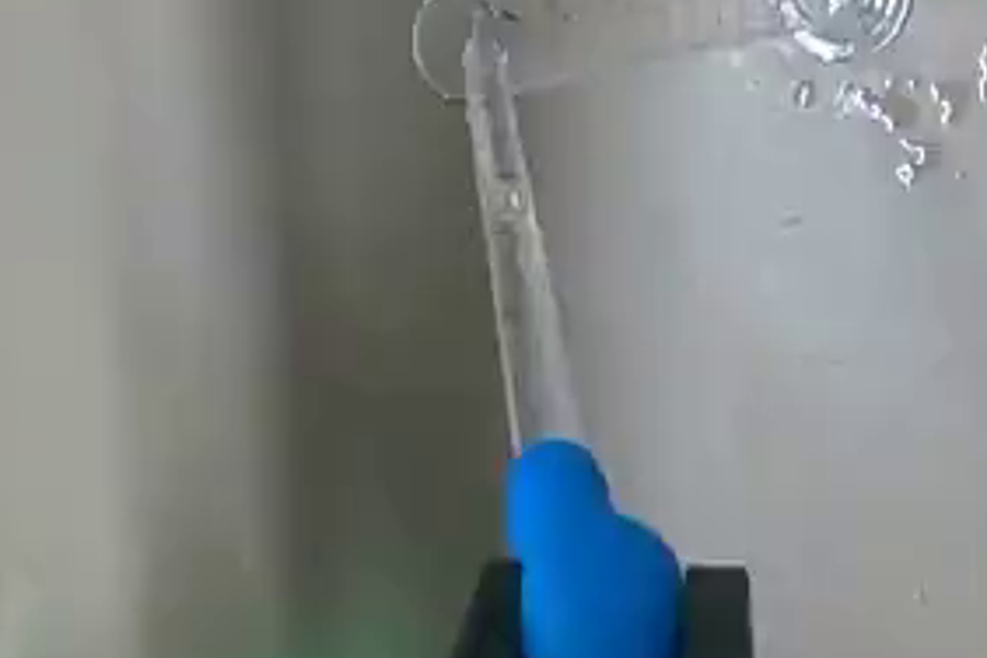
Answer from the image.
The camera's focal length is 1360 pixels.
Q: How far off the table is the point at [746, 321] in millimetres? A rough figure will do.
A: Its height is 0 mm.
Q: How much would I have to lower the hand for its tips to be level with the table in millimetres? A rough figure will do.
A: The tips are 384 mm up.
